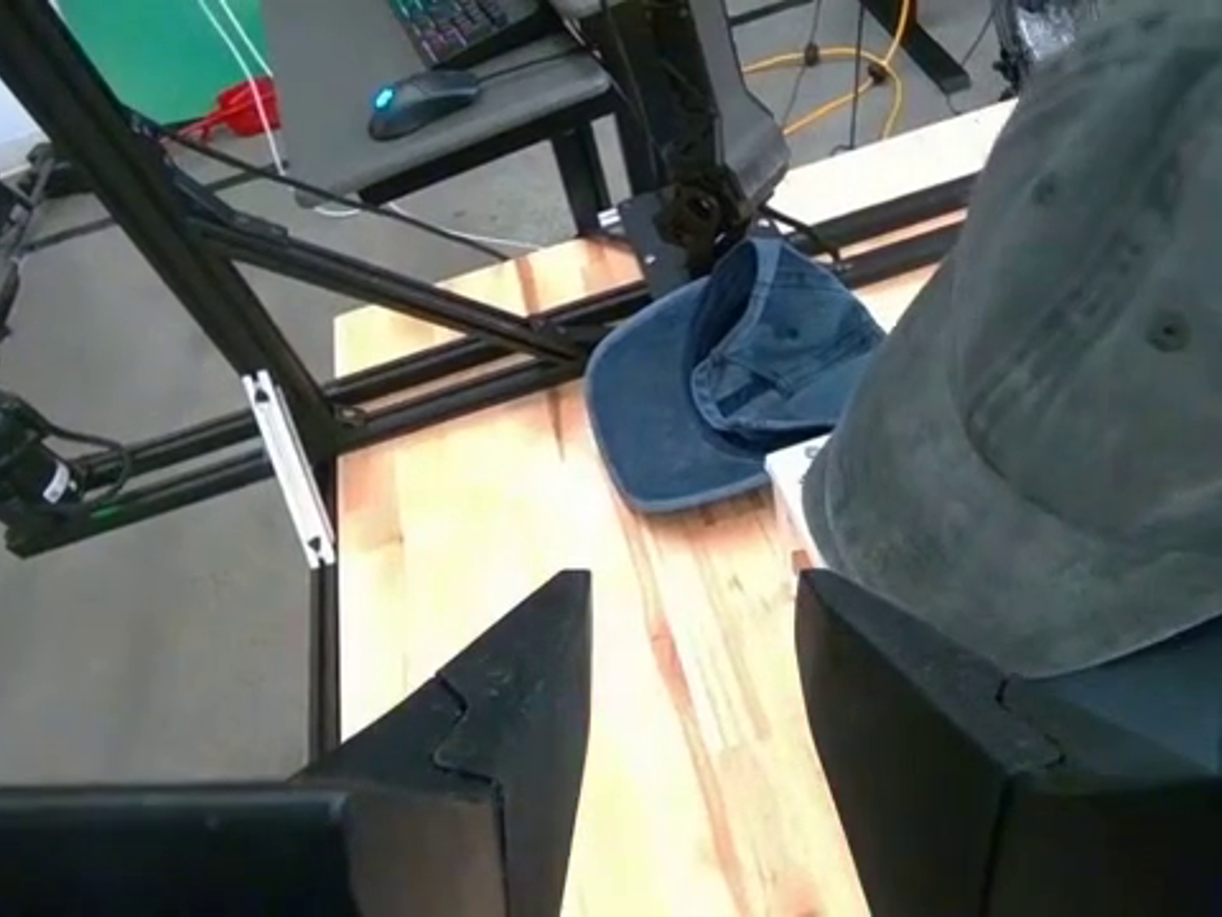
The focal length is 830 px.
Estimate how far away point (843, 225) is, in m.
0.728
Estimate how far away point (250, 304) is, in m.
0.582
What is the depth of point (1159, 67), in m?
0.209
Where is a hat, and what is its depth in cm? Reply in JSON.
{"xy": [721, 373], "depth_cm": 63.5}
